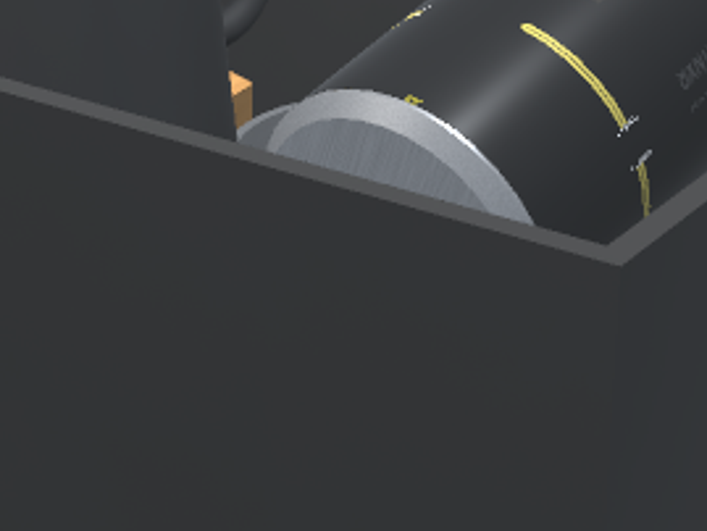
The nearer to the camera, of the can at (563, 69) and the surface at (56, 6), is the can at (563, 69).
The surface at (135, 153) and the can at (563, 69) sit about 0.097 m from each other.
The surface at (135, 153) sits 0.432 m from the camera.
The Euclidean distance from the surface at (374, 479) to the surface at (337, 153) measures 0.079 m.
